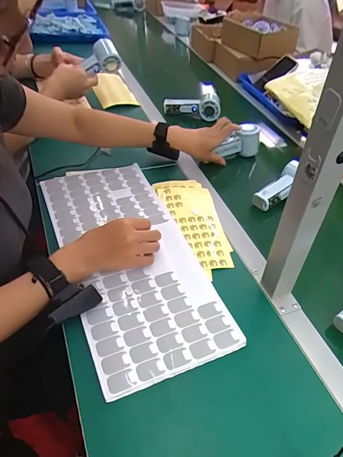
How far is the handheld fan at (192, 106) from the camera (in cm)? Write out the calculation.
Edge pixels: (163, 102), (220, 102)
True span ≈ 15.0 cm
Span in pixels = 220 - 163 = 57 px
Focal length ≈ 330 px
Depth = focal length · true span / span in pixels = 330 · 15.0 / 57 = 86.8 cm
